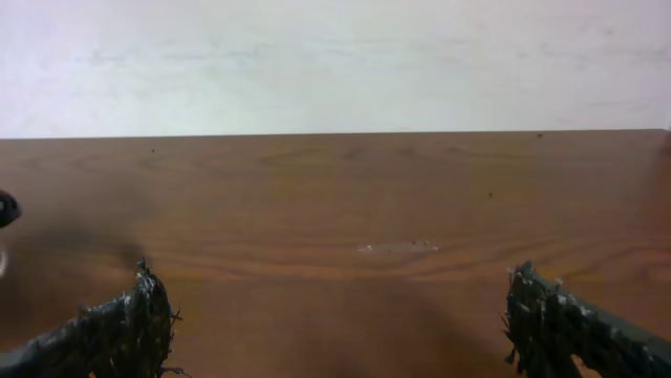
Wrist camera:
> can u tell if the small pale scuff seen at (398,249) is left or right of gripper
Going by the photo, right.
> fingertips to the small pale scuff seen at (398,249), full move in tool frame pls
Move the gripper 6.8 centimeters to the right, 13.4 centimeters down and 22.5 centimeters forward.
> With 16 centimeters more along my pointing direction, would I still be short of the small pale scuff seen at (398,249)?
yes
